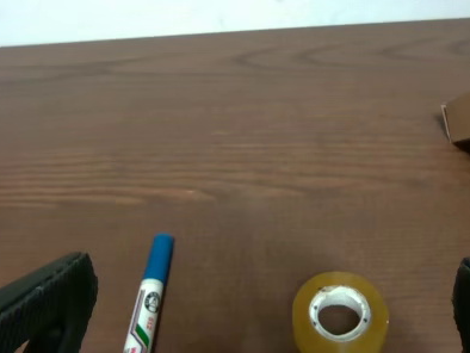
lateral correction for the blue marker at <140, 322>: left
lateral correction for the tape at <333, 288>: right
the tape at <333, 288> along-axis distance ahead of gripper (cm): 10.3
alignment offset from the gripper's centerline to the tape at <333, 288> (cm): right: 3.9; down: 11.5
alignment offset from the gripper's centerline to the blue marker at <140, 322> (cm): left: 7.8; down: 12.9
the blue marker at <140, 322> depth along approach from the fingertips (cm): 8.9
